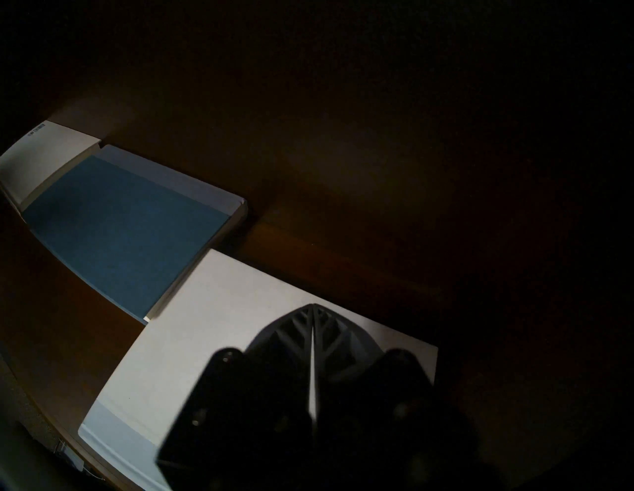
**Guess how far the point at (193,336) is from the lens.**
18.3 cm

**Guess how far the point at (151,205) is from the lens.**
24.2 cm

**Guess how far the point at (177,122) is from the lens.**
23.0 cm

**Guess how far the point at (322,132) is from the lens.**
18.5 cm

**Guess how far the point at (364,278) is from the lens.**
26.4 cm

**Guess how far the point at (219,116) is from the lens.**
20.8 cm

